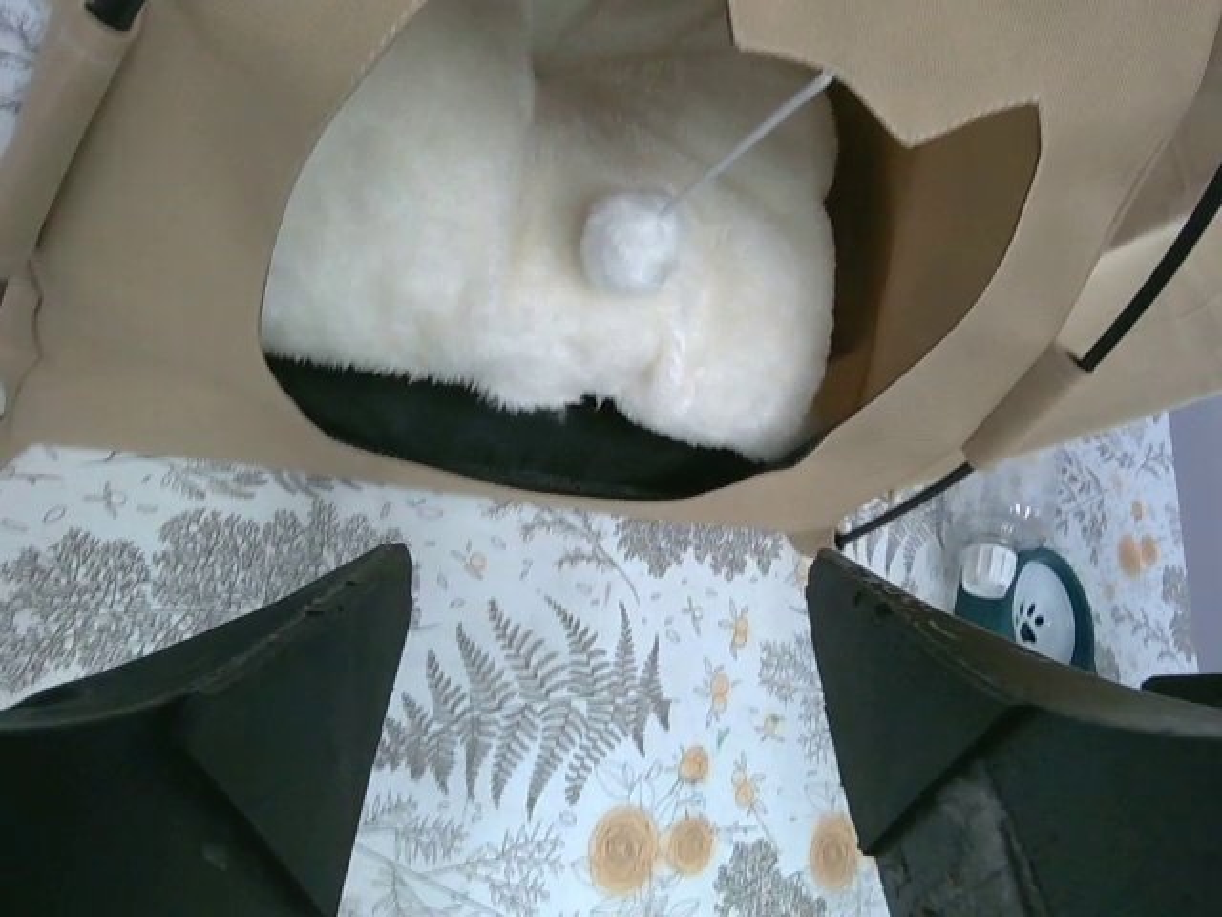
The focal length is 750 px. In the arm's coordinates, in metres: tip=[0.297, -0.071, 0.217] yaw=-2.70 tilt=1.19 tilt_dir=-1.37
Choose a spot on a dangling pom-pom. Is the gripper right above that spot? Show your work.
Dangling pom-pom: at (631, 237)
Going straight down, the gripper lands at: (361, 612)
Offset right in the image: about 0.049 m
Offset up in the image: about 0.125 m
Image right, in the arm's axes = (cos(yaw), sin(yaw)) = (cos(-2.70), sin(-2.70)) = (-0.904, -0.427)
Image up, in the arm's axes = (-sin(yaw), cos(yaw)) = (0.427, -0.904)
Move = offset right * image right + offset up * image up = 0.049 * (-0.904, -0.427) + 0.125 * (0.427, -0.904) = (0.009, -0.134) m
Target = tip + move = (0.297, -0.071) + (0.009, -0.134) = (0.306, -0.205) m
Length of the move = sqrt(0.009^2 + (-0.134)^2) = 0.134 m
Lined up (within 0.02 m)? 0.134 >= 0.02, so no
